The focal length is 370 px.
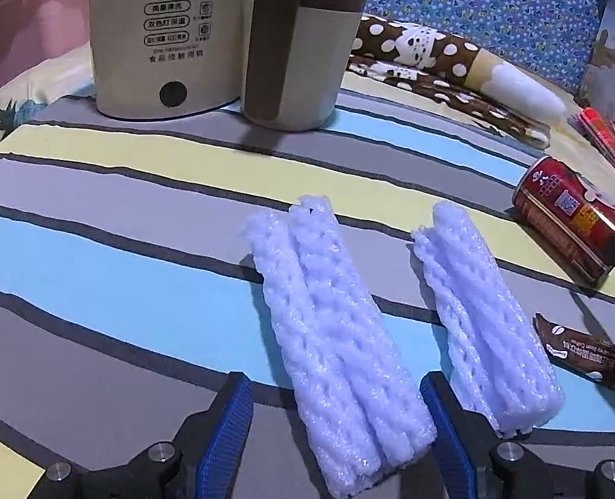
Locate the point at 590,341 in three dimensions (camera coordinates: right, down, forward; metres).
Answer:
(0.145, 0.045, 0.146)

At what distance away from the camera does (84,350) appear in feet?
0.393

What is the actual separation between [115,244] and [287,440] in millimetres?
118

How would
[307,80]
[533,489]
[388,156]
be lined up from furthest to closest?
1. [388,156]
2. [307,80]
3. [533,489]

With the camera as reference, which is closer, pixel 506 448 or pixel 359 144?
pixel 506 448

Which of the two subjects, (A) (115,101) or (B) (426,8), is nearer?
(A) (115,101)

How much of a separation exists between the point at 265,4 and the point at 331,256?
140mm

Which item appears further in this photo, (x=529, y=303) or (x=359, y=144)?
(x=359, y=144)

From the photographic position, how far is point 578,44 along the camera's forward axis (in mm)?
961

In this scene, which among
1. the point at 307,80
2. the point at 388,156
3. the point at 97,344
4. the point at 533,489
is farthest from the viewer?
the point at 388,156

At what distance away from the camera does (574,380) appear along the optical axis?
0.455 feet

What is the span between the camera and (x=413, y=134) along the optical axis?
0.948 feet

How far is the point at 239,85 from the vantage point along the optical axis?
27.5cm

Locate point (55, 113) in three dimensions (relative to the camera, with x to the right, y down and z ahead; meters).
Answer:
(-0.220, -0.122, 0.251)

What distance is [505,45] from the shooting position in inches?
41.88

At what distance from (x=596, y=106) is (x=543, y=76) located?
0.800ft

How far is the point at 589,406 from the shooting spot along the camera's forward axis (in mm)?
128

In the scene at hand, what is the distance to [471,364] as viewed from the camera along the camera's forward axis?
0.411 ft

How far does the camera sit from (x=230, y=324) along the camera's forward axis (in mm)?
140

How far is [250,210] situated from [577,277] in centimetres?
21.0

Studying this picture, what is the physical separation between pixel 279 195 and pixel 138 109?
0.142 meters

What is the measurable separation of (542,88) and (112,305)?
0.709 metres

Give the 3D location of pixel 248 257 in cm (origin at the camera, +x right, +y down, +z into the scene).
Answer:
(-2.6, 0.3, 16.6)
